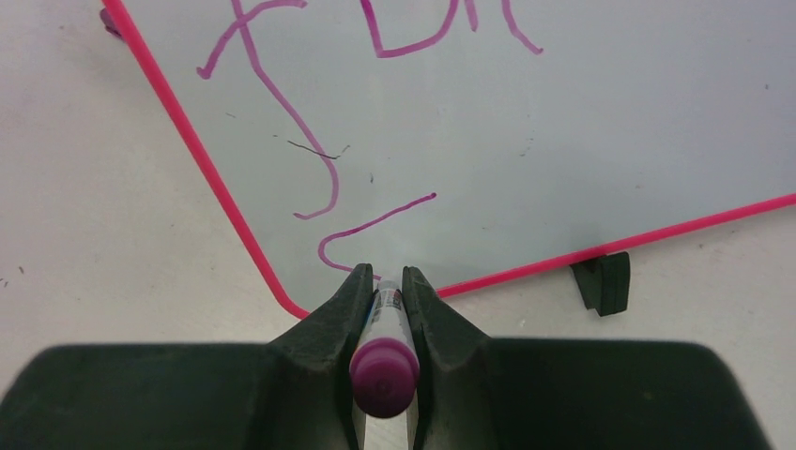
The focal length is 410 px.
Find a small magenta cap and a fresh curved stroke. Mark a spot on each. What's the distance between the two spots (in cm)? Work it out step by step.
Small magenta cap: pixel (385, 370), depth ≈ 7.3 cm
Fresh curved stroke: pixel (238, 25), depth ≈ 13.0 cm
Gap in the image plane ≈ 10.2 cm
Depth gap = 13.0 − 7.3 = 5.7 cm
Total distance = √(gap in the image plane² + depth gap²) = √(10.2² + 5.7²) = 11.7 cm
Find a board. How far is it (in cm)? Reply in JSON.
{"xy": [484, 141], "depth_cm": 15.6}
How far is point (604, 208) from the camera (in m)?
0.17
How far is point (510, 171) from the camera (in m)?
0.16
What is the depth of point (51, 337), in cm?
22.9
